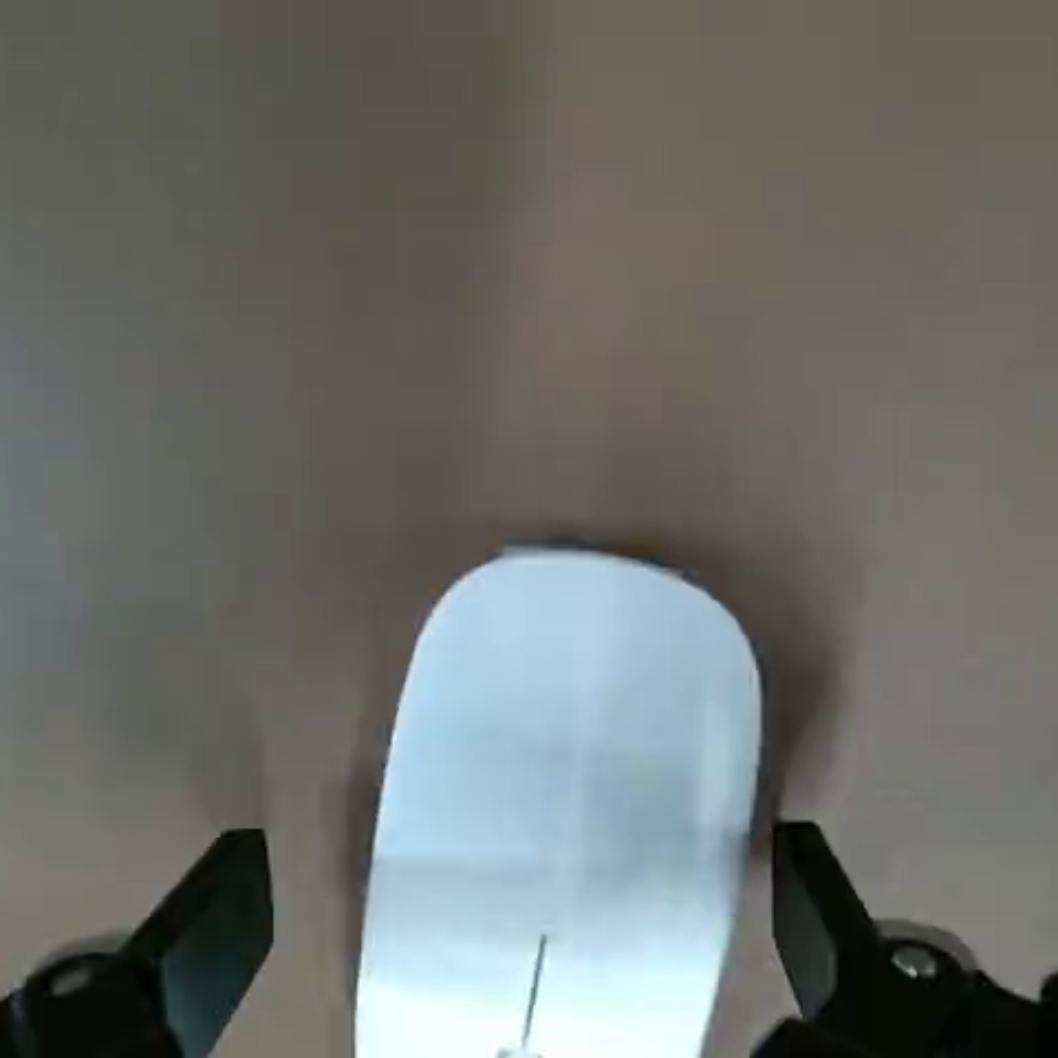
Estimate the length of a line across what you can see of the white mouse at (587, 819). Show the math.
Real span ≈ 5.8 cm
Edge pixels: (381, 791), (746, 842)
Apparent span = √((746 − 381)² + (842 − 791)²) = 369 px
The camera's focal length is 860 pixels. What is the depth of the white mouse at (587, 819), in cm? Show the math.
Distance = focal length × real span ÷ apparent span = 860 × 5.8 ÷ 369 = 13.5 cm
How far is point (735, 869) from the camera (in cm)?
13.5
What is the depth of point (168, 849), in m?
0.154
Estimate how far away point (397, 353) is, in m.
0.140
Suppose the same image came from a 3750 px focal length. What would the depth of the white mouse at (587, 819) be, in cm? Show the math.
Distance = focal length × real span ÷ apparent span = 3750 × 5.8 ÷ 369 = 58.9 cm
